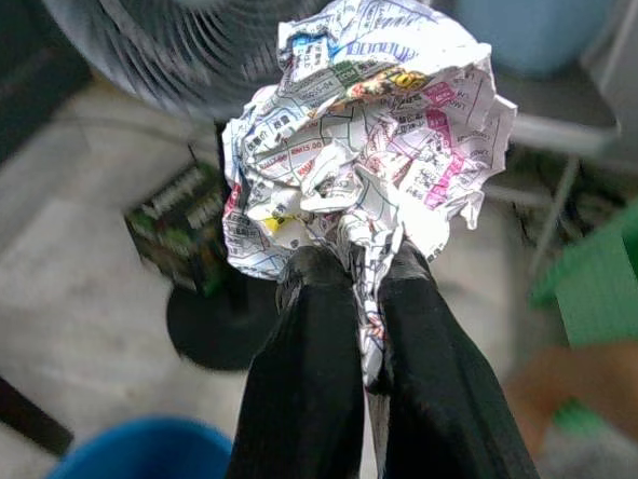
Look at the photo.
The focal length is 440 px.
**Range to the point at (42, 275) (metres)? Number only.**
0.891

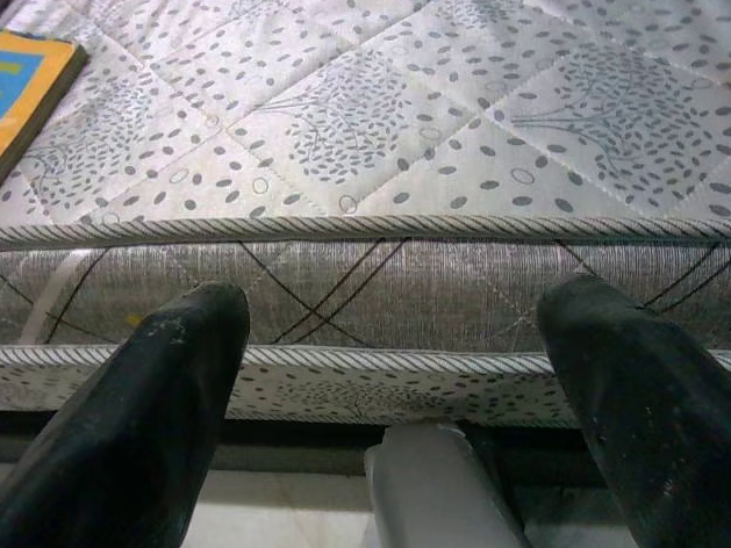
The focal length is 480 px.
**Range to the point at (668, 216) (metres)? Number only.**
0.201

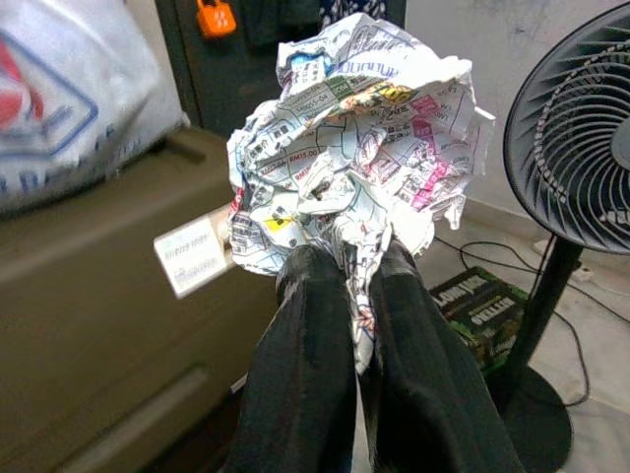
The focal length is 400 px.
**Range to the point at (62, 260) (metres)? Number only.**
0.255

